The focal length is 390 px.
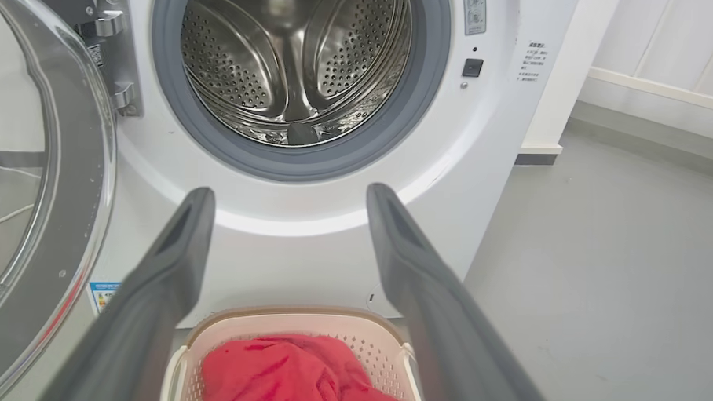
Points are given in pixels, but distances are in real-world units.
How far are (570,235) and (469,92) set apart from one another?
0.740 meters

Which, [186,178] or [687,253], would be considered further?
[687,253]

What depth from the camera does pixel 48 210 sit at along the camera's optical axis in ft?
0.953

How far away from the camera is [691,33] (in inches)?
60.61

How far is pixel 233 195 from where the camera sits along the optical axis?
1.664ft

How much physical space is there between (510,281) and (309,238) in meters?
0.539

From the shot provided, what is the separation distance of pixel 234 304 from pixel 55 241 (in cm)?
33.6

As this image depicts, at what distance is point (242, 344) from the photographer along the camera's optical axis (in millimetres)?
520

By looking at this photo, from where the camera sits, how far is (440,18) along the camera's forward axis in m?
0.430

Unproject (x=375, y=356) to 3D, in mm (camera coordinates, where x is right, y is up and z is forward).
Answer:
(25, -225, 578)

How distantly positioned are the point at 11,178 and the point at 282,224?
0.333 metres

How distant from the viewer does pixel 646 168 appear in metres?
1.467

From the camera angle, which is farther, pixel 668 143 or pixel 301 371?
pixel 668 143

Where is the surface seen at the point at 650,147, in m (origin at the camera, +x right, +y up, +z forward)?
(1.152, 0.213, 1.607)

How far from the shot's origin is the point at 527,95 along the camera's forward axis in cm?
49.6

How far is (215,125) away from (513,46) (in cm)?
37.0

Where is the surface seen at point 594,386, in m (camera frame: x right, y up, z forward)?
(0.401, -0.316, 0.713)

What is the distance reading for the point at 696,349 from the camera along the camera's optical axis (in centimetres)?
81.6

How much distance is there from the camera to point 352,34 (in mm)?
790

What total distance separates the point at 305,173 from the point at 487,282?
549mm

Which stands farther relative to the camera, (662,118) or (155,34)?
(662,118)

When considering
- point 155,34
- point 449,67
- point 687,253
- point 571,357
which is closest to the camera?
point 155,34

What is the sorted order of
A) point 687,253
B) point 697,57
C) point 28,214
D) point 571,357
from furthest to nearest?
point 697,57, point 687,253, point 571,357, point 28,214
